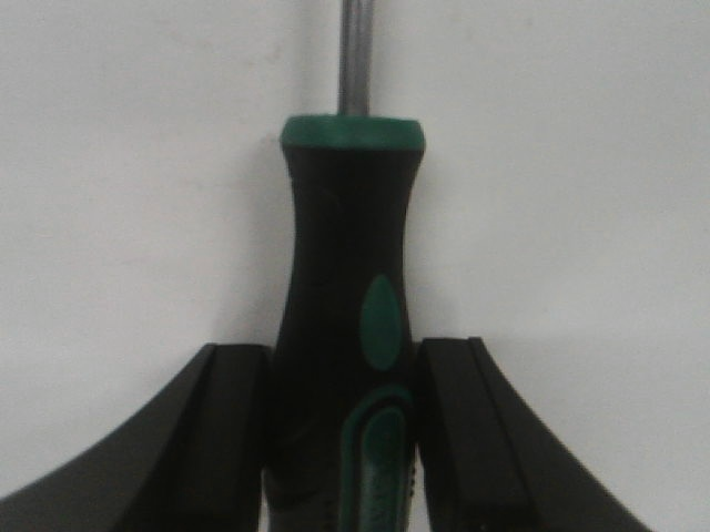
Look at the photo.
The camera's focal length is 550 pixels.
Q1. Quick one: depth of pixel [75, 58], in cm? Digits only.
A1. 11.5

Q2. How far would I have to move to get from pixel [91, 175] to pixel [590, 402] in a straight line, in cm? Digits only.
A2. 13.3

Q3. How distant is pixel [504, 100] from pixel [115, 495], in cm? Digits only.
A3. 9.8

